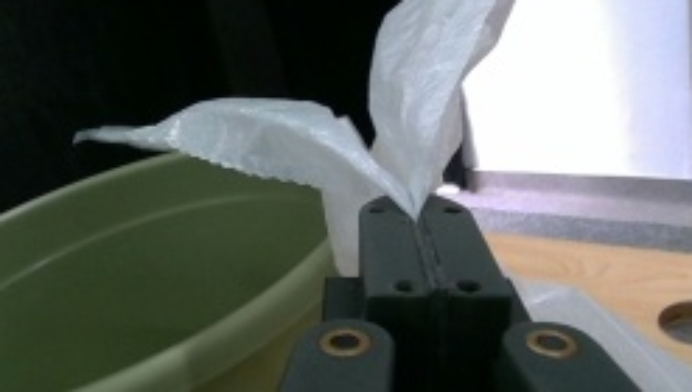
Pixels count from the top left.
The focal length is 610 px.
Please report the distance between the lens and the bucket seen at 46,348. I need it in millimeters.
Approx. 311 mm
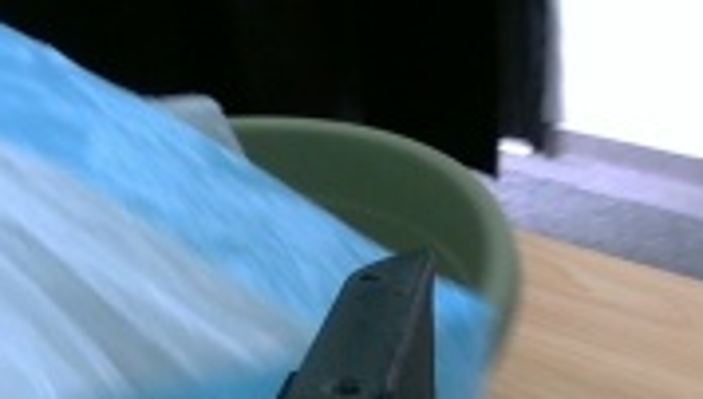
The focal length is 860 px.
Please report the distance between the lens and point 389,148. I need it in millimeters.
Approx. 316 mm
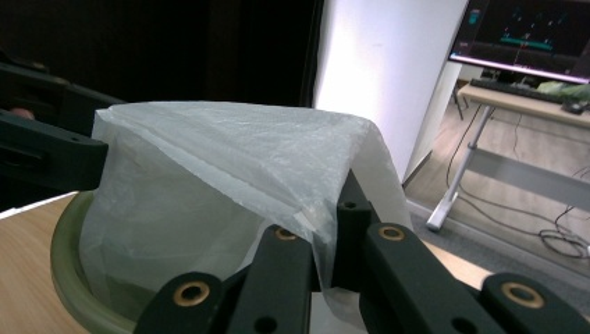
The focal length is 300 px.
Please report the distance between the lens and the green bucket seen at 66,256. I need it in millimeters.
Approx. 165 mm
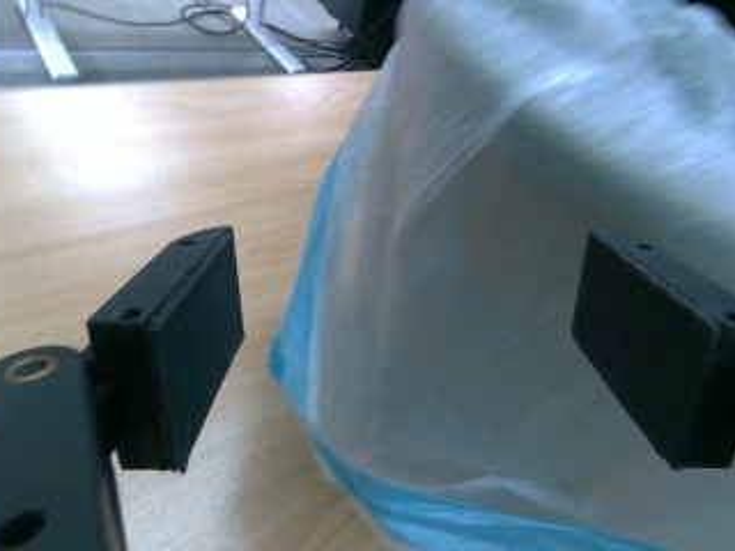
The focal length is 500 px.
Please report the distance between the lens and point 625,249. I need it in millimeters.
Approx. 92 mm
